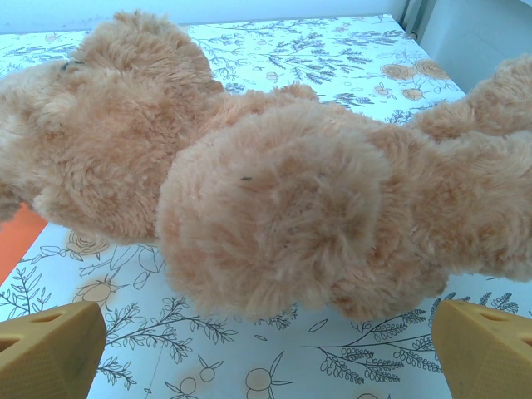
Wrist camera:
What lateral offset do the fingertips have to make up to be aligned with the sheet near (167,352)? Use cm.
left 4.6 cm

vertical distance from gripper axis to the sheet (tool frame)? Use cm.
down 5.7 cm

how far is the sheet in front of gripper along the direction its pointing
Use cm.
3.4 cm

